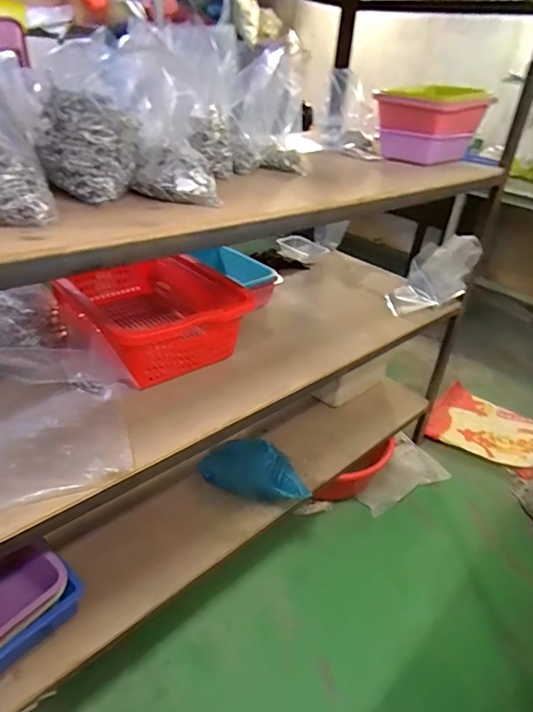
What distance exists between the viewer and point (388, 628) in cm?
115.4

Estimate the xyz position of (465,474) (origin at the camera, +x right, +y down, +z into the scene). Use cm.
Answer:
(70.2, 41.6, 164.3)

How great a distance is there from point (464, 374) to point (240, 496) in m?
1.271

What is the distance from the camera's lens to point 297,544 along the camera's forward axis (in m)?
1.317

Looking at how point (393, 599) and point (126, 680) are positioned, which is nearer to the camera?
point (126, 680)

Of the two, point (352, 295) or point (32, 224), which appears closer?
point (32, 224)

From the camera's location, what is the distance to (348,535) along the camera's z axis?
136.1cm

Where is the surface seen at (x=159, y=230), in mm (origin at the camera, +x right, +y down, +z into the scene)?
(-131, -153, 575)

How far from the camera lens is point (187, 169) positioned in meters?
0.662

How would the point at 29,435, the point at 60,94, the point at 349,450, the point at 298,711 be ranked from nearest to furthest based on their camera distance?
the point at 60,94 → the point at 29,435 → the point at 298,711 → the point at 349,450

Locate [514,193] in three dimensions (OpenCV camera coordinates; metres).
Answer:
(1.161, -0.760, 2.197)

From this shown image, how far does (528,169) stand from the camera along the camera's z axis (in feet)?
7.153

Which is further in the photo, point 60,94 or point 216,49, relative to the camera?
point 216,49

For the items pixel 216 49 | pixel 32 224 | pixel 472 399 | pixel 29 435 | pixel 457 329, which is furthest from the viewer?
pixel 457 329

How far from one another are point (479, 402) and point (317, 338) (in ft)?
3.552

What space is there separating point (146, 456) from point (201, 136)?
54.5 centimetres

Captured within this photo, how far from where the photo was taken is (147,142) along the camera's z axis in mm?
699

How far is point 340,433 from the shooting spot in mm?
1443

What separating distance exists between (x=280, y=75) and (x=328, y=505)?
1.134m

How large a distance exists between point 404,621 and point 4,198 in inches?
49.17

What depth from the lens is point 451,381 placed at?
200.8 centimetres

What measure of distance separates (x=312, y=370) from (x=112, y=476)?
1.582ft

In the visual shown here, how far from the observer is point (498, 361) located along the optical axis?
8.122ft
